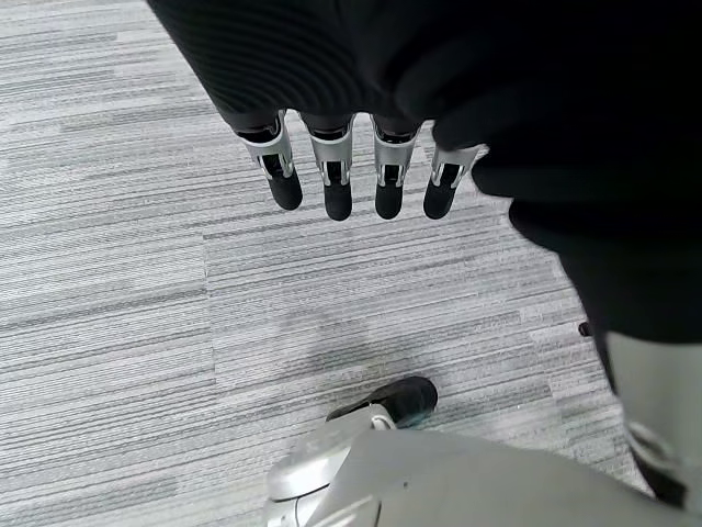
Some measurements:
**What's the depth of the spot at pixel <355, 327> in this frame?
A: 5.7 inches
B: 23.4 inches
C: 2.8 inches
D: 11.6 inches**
B: 23.4 inches

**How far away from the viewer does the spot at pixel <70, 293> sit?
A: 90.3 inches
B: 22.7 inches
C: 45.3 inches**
B: 22.7 inches

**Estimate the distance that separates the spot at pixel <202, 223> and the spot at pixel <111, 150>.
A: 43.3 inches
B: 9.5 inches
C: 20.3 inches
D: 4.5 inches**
B: 9.5 inches

